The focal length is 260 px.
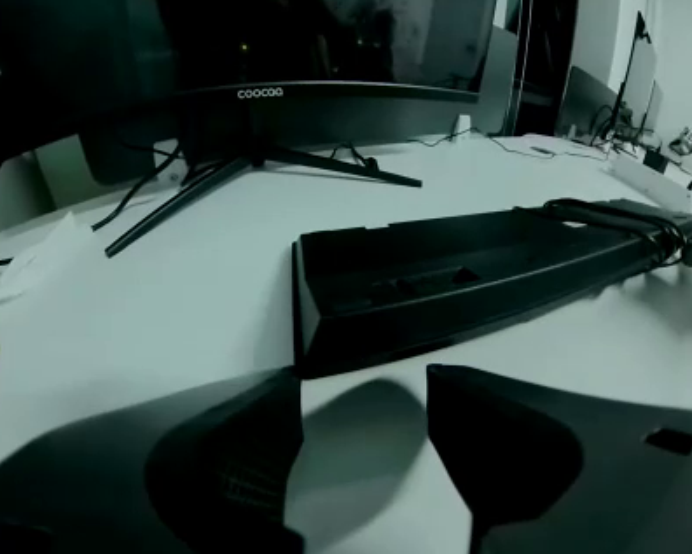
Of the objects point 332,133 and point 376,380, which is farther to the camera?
point 332,133

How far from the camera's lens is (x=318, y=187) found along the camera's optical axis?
0.291 metres

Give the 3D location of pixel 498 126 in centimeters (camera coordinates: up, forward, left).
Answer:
(35.6, 51.0, -37.1)

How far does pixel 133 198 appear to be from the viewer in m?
0.276

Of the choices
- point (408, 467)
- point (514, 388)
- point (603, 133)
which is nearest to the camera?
point (514, 388)

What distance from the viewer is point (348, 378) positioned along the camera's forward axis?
0.132 m

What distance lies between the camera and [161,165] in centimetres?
22.9

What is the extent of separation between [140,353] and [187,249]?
99 millimetres

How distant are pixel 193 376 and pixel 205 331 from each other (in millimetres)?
29

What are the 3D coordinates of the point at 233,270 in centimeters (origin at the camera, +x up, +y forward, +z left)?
(0.4, 18.6, 8.2)

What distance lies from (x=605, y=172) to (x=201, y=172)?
801 millimetres

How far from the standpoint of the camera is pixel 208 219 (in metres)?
0.237

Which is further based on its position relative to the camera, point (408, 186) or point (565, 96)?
point (565, 96)

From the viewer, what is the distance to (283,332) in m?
0.150

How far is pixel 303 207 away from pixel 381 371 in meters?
0.180

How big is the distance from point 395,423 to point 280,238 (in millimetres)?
161

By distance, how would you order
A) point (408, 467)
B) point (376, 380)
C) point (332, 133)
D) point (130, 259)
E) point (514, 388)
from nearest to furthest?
point (514, 388), point (408, 467), point (376, 380), point (130, 259), point (332, 133)

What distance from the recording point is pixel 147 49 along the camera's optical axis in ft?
0.470

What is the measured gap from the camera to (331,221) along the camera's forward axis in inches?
9.27

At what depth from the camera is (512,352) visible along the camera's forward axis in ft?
0.454

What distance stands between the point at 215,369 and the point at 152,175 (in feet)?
0.750

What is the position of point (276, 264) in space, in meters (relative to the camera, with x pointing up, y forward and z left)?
(0.008, 0.191, 0.050)

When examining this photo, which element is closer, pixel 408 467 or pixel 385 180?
pixel 408 467
